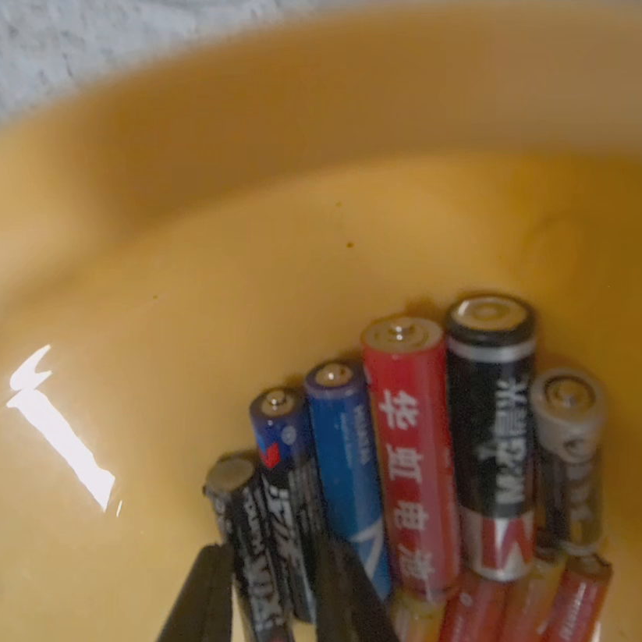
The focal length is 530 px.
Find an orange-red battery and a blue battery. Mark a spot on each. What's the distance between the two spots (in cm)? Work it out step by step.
Orange-red battery: at (476, 609), depth ≈ 10.0 cm
Blue battery: at (335, 381), depth ≈ 9.2 cm
Gap across the image ≈ 5.1 cm
Depth gap = 10.0 − 9.2 = 0.8 cm
Total distance = √(gap across the image² + depth gap²) = √(5.1² + 0.8²) = 5.2 cm
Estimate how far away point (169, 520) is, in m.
0.102
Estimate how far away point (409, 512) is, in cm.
9.4
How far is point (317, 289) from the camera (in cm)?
9.2
